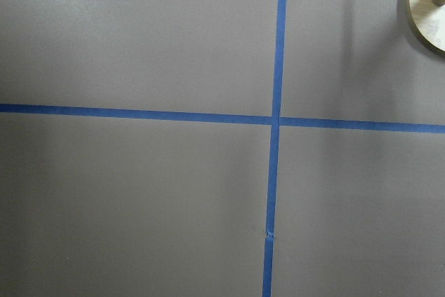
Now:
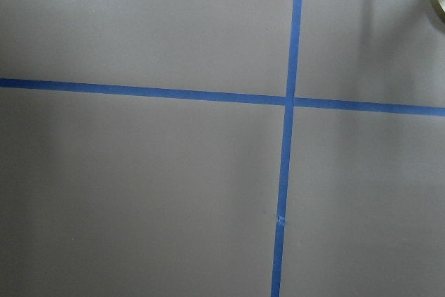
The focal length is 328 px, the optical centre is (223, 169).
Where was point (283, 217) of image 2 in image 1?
[271, 233]
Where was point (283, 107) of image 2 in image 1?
[269, 126]
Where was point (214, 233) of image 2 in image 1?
[205, 249]
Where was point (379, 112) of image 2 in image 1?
[362, 130]
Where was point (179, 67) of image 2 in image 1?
[168, 90]
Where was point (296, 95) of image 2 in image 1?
[281, 115]
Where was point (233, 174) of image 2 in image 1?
[222, 192]
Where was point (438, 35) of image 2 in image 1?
[416, 55]
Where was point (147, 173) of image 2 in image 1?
[139, 193]
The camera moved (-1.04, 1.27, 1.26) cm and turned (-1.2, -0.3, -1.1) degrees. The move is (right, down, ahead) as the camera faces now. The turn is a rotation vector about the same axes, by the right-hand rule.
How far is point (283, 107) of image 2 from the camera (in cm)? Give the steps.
Match in image 1: (269, 126)
Lens distortion: small
Without the rotation = (269, 126) rotated by (1.2, 0.3, 1.1) degrees = (272, 120)
Disparity in y = 120 − 107 = 13 px
Pixels from centre = 120 − 169 = -49 px
Depth = (focal length × move down − pixels from centre × move ahead) / disparity = (328 × 1.27 − (-49) × 1.26) / 13 = (416.56 − (-61.74)) / 13 = 478.3 / 13 = 36.8 cm
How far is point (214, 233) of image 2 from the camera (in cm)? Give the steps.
Match in image 1: (205, 249)
Lens distortion: small
Without the rotation = (205, 249) rotated by (1.2, 0.3, 1.1) degrees = (205, 241)
Disparity in x = 205 − 214 = -9 px, too small to triangulate
Depth ≈ 37.1 cm
